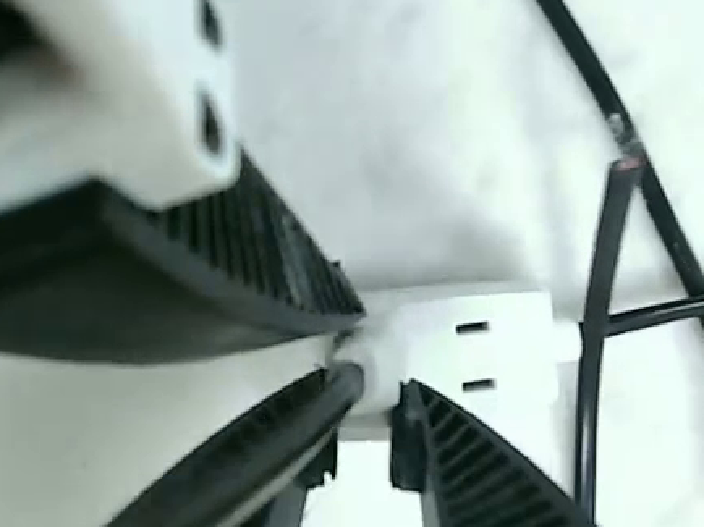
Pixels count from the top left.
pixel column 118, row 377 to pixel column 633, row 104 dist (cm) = 14.2
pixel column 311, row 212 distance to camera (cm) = 17.9
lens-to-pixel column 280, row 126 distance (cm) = 17.8
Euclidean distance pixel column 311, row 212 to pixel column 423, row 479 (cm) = 8.4
